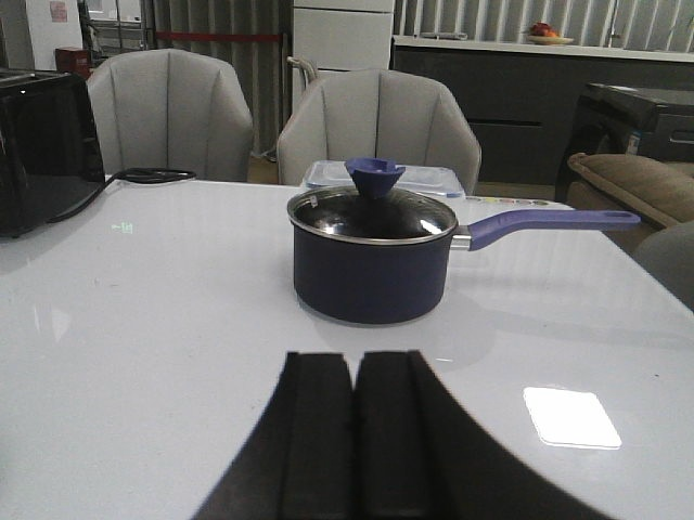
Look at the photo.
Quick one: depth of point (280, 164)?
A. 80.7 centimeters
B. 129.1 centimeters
B.
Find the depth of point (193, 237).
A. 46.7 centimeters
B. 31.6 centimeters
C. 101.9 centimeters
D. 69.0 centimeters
D.
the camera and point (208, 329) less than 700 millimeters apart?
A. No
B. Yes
B.
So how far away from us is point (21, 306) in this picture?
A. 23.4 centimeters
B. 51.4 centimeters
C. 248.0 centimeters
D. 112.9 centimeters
B.
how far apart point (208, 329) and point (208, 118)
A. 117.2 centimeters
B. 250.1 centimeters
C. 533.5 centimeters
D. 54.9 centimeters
A.
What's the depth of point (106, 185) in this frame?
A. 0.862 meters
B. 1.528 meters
A.
